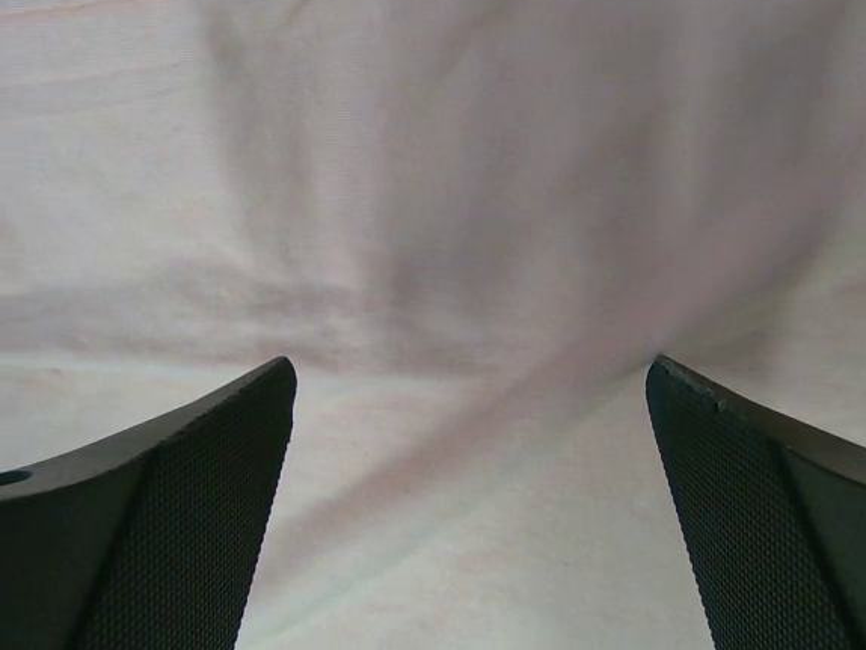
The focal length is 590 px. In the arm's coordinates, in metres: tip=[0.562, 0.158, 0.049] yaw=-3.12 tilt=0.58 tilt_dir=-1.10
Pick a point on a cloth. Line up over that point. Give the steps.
Cloth: at (471, 171)
Spot straight below the gripper: (495, 331)
Gap right in the image ~ -0.006 m
Gap up in the image ~ 0.046 m
Image right, in the arm's axes = (cos(yaw), sin(yaw)) = (cos(-3.12), sin(-3.12)) = (-1.000, -0.022)
Image up, in the arm's axes = (-sin(yaw), cos(yaw)) = (0.022, -1.000)
Move = gap right * image right + gap up * image up = -0.006 * (-1.000, -0.022) + 0.046 * (0.022, -1.000) = (0.007, -0.046) m
New position = tip + move = (0.562, 0.158) + (0.007, -0.046) = (0.569, 0.112) m
Length of the move = sqrt(0.007**2 + (-0.046)**2) = 0.047 m
Lined up before the move (within 0.02 m)? 0.047 >= 0.02, so no
